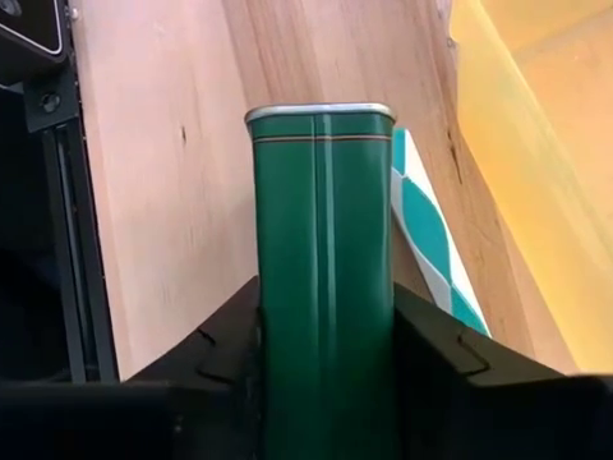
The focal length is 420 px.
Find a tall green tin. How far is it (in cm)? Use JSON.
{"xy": [321, 142], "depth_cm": 7.9}
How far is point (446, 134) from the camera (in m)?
0.132
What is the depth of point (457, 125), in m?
0.132
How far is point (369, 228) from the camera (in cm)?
7.9
